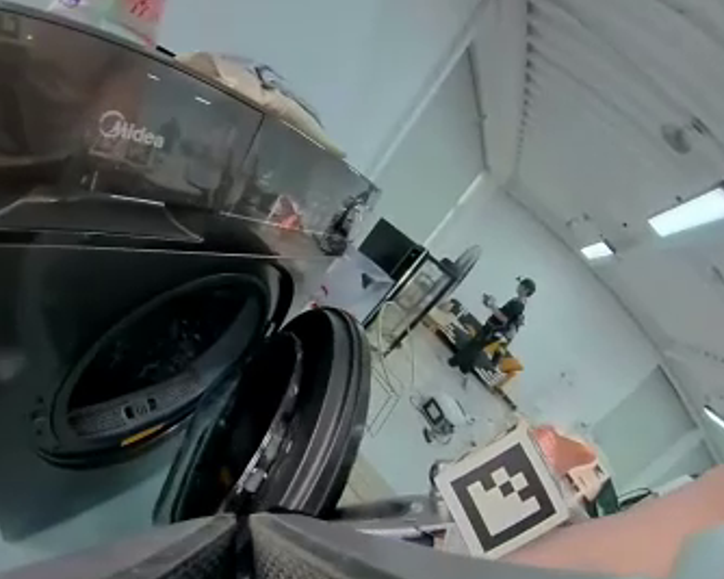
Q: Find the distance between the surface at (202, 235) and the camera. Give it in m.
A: Looks like 0.27 m.
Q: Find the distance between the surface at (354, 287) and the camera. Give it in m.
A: Looks like 1.72 m.
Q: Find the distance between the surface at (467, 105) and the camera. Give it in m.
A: Looks like 3.18 m.
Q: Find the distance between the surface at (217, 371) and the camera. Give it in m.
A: Looks like 0.59 m.
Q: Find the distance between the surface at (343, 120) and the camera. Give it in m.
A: Looks like 1.61 m.
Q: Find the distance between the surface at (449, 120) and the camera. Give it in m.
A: Looks like 3.06 m.
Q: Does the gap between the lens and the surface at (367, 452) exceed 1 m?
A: Yep.
